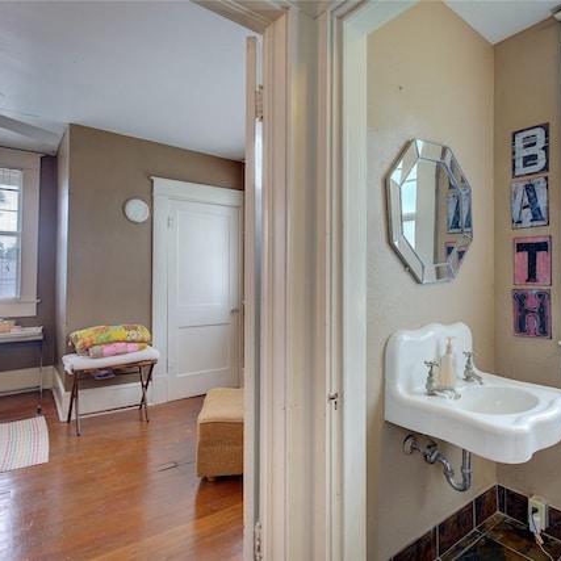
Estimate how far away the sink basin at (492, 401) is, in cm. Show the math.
Edges: (456, 400), (538, 404)
Real span ≈ 31.8 cm
Span in the image = √((538 - 456)² + (404 - 400)²) = 82 px
Focal length ≈ 380 px
Distance from the camera = focal length · real span / span in the image = 380 · 31.8 / 82 = 147.4 cm
